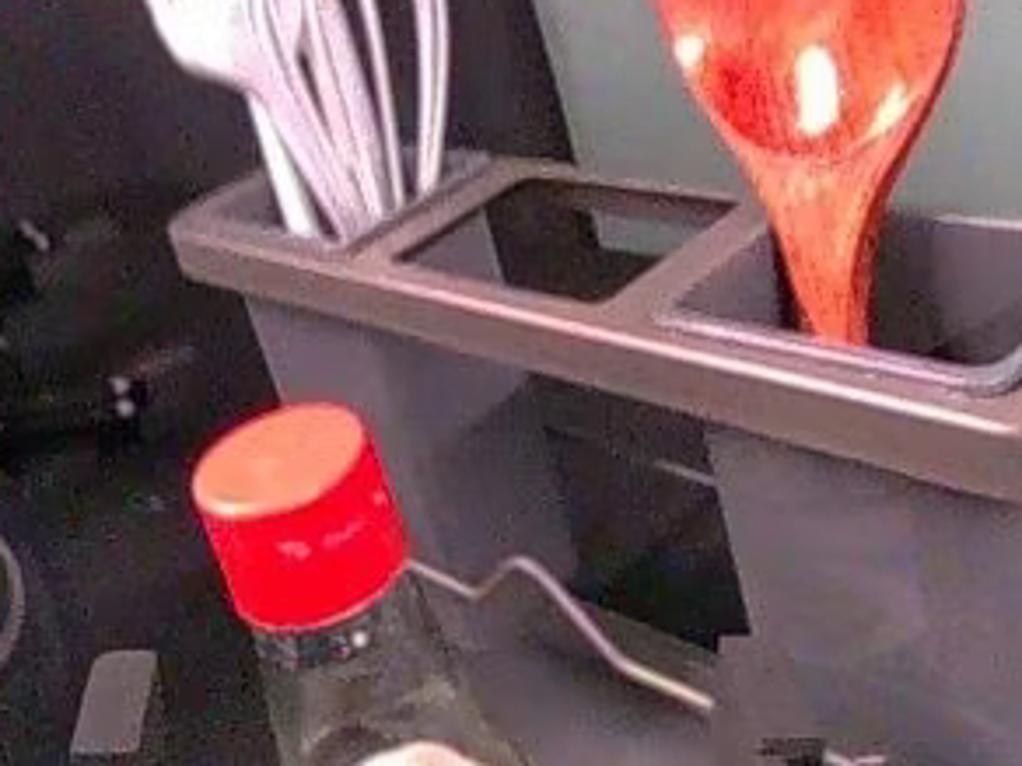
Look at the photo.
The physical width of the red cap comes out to 1.1 in.
